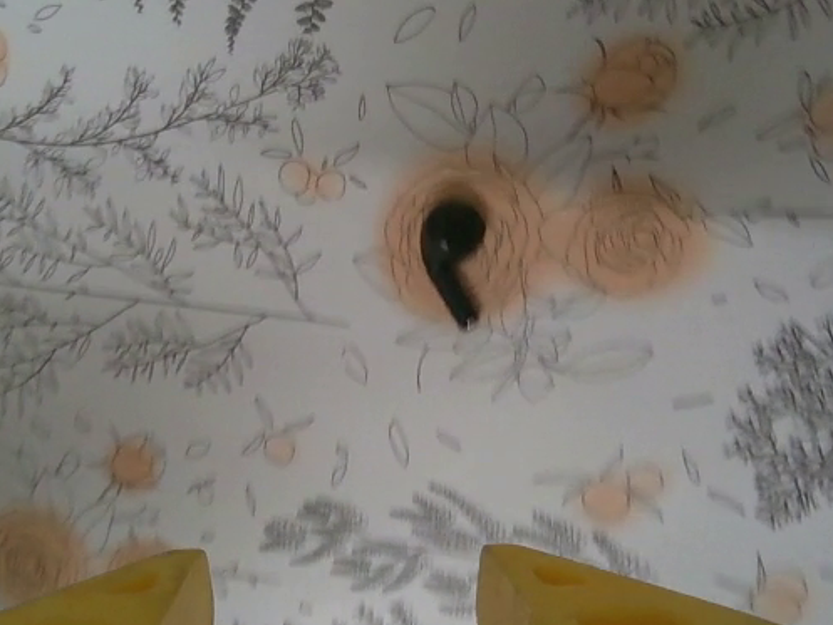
Operator: how to center the jaws on the black earbud near column 453, row 228? left or right, up or down, how much
Answer in millimetres.
Robot: Right 29 mm, up 24 mm.
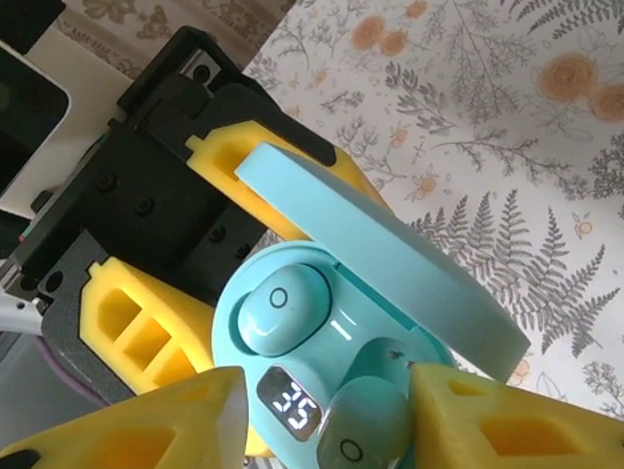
Operator: how to center the jaws on the earbud near column 288, row 307? left or right, up or down, how much
Answer in millimetres.
Robot: Left 8 mm, up 6 mm.
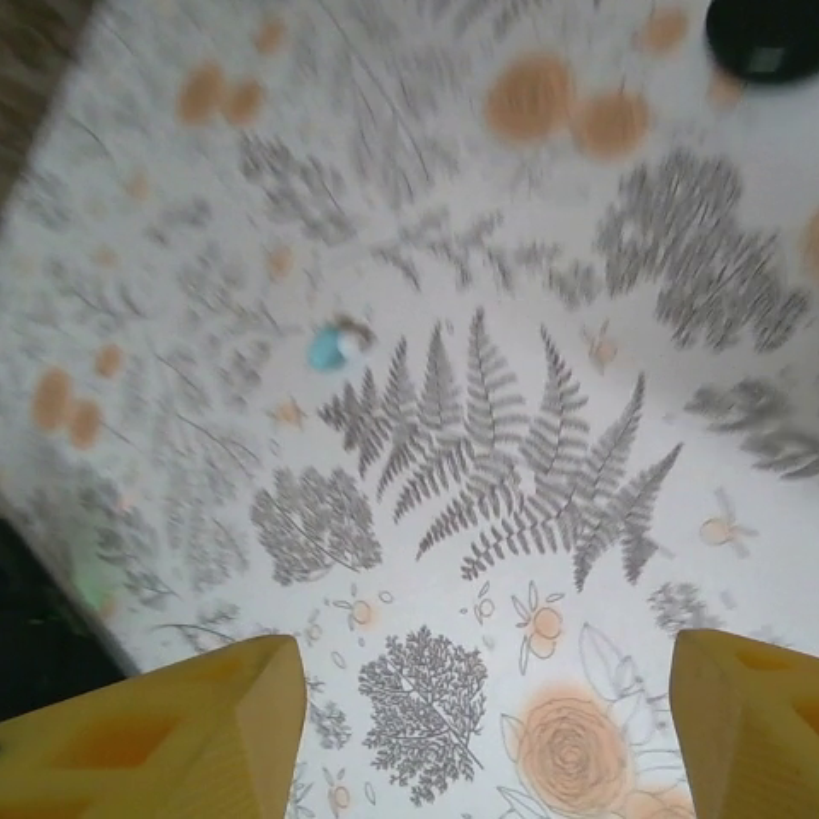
Operator: how to center the jaws on the small round glossy black disc near column 765, row 41? left or right, up or down, how much
Answer in millimetres.
Robot: Right 93 mm, up 89 mm.
